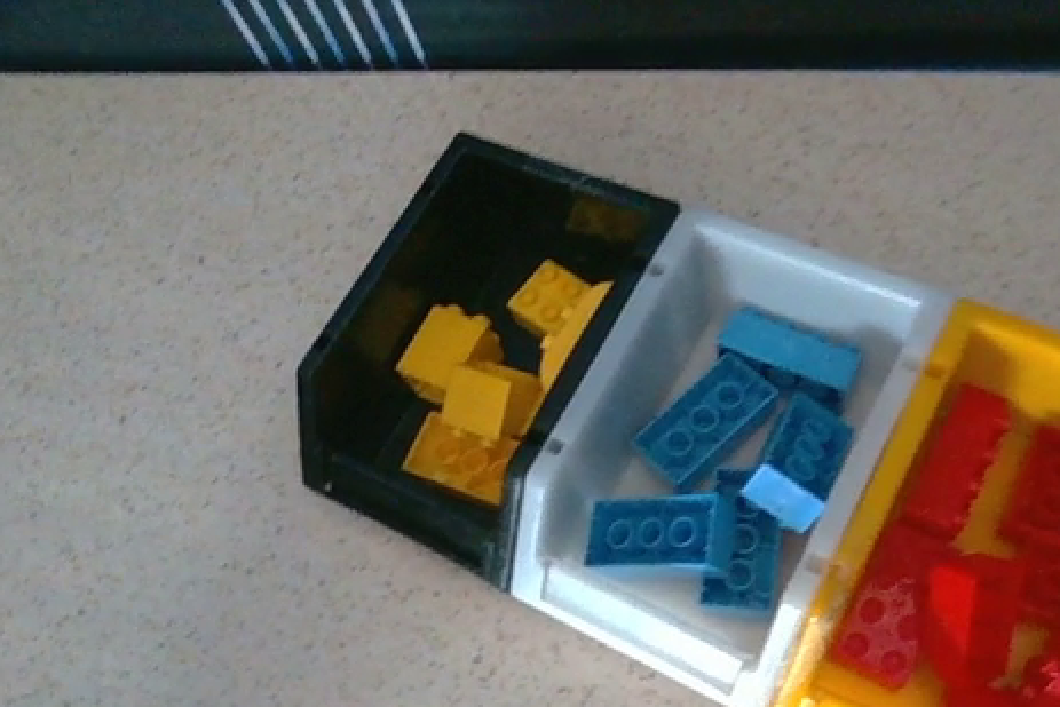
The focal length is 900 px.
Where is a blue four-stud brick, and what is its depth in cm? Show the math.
Position in the image: (687, 440)
Opposite edges: (656, 467), (759, 376)
Apparent size = √((759 - 656)² + (467 - 376)²) = 137 px
Physical size ≈ 6.3 cm
Distance = focal length · physical size / apparent size = 900 · 6.3 / 137 = 41.4 cm
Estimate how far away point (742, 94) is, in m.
0.500
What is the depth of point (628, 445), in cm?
41.4
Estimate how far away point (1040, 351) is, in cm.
34.0
